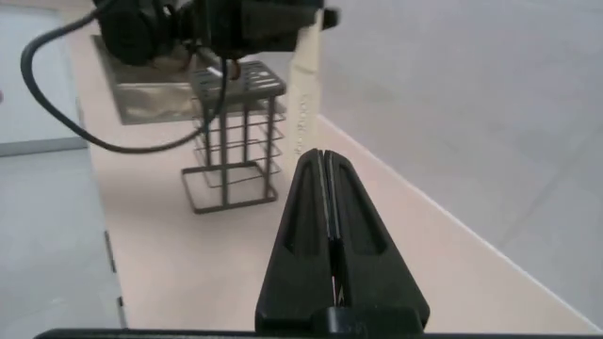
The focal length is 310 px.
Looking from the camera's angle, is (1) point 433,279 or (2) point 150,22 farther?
(1) point 433,279

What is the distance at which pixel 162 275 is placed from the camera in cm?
41.1

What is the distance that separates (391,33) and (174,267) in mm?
596

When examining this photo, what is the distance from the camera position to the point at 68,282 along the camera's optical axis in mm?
1186

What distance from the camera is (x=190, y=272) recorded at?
1.389ft

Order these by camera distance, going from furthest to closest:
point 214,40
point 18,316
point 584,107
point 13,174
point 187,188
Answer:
point 13,174 → point 18,316 → point 187,188 → point 584,107 → point 214,40

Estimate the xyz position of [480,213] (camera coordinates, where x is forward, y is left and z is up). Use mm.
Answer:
(558, -328, -81)

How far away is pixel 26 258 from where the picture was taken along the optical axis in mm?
1248

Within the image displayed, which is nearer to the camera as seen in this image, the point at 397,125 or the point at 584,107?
the point at 584,107

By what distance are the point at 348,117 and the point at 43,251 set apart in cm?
136.3

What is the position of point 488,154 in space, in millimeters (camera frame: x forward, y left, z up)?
(529, -326, 24)

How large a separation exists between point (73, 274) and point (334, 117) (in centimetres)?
121.2

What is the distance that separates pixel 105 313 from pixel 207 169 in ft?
2.926

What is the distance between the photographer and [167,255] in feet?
1.441

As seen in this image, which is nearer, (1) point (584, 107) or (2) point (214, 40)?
(2) point (214, 40)

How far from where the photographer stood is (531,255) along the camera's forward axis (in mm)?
503

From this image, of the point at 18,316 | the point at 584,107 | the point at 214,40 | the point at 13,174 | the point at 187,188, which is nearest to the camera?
the point at 214,40

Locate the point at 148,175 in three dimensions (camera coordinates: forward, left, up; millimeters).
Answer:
(578, 287, -13)

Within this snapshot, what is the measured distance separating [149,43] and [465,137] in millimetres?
520

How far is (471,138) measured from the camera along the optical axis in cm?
54.7

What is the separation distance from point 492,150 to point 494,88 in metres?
0.104

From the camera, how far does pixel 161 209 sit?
51.2 centimetres

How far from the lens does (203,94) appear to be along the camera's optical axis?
42.1cm
